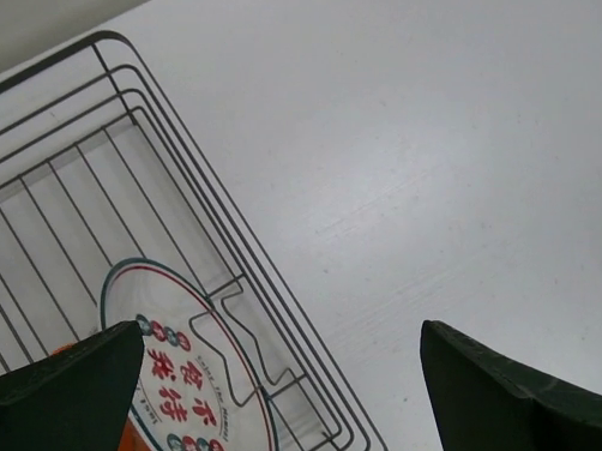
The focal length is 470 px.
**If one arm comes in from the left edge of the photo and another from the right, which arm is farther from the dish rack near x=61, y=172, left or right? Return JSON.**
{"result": "right"}

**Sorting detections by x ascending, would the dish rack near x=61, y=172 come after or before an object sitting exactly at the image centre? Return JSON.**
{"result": "before"}

